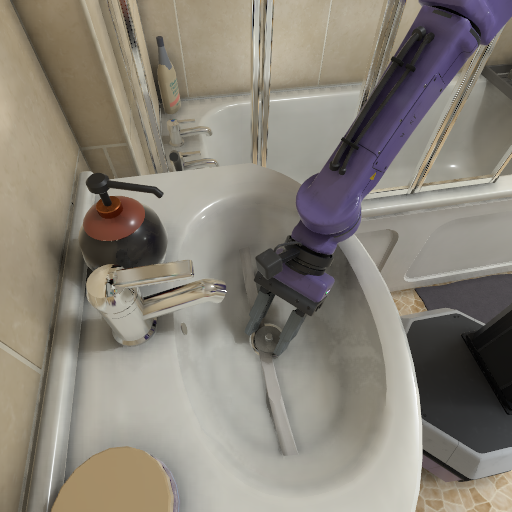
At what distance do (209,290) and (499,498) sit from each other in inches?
50.29

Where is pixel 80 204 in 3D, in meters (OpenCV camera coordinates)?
(-0.262, -0.077, 0.520)

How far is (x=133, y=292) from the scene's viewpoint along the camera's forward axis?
35.2cm

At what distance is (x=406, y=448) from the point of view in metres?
0.352

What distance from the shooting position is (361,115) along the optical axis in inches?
15.19

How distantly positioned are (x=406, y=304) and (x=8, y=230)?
1.452 meters

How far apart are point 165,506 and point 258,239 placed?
0.409 meters

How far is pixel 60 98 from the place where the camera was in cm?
52.5

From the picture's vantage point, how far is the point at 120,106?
574mm

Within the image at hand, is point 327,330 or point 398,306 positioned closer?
point 327,330

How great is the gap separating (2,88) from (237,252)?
0.379 meters

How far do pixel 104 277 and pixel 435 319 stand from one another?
3.688ft

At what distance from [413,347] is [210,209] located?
2.851ft

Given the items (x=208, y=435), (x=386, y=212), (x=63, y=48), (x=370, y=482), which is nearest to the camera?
(x=370, y=482)

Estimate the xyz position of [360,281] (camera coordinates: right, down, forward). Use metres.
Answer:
(0.143, 0.035, 0.475)

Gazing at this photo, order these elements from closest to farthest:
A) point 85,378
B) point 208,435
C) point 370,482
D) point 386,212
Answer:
1. point 370,482
2. point 208,435
3. point 85,378
4. point 386,212

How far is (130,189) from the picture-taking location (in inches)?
14.41

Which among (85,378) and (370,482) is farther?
(85,378)

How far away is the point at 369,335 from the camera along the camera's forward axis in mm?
448

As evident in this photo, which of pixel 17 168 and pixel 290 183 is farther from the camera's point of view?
pixel 290 183

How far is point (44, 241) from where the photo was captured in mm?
419

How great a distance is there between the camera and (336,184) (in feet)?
1.352

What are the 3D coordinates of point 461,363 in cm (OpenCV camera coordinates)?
(63.3, 33.1, 107.1)
